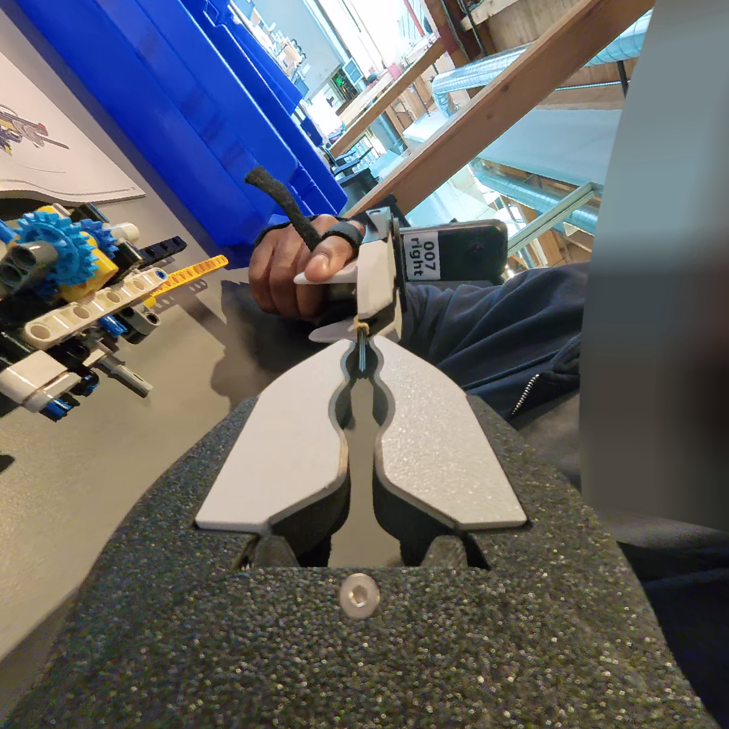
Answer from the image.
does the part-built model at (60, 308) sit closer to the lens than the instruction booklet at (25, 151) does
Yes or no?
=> Yes
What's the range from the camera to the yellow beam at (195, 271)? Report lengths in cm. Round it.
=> 21 cm
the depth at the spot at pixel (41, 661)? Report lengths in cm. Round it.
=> 9 cm
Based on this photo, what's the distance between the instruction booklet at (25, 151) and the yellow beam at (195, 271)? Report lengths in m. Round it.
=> 0.10 m
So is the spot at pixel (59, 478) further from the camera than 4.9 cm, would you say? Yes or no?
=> Yes
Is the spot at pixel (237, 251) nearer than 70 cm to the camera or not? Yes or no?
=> Yes
